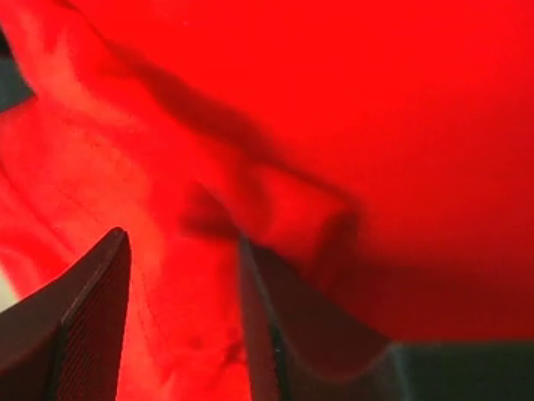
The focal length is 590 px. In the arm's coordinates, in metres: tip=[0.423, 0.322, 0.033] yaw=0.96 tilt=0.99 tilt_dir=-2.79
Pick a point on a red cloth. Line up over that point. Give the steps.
Red cloth: at (405, 77)
Spot straight below the gripper: (191, 236)
Gap right in the image ~ 0.049 m
Gap up in the image ~ 0.048 m
Image right, in the arm's axes = (cos(yaw), sin(yaw)) = (cos(0.96), sin(0.96)) = (0.574, 0.819)
Image up, in the arm's axes = (-sin(yaw), cos(yaw)) = (-0.819, 0.574)
Move = gap right * image right + gap up * image up = 0.049 * (0.574, 0.819) + 0.048 * (-0.819, 0.574) = (-0.011, 0.068) m
New position = tip + move = (0.423, 0.322) + (-0.011, 0.068) = (0.412, 0.390) m
Length of the move = sqrt((-0.011)**2 + 0.068**2) = 0.069 m
Lined up before moving (within 0.02 m)? 0.069 >= 0.02, so no
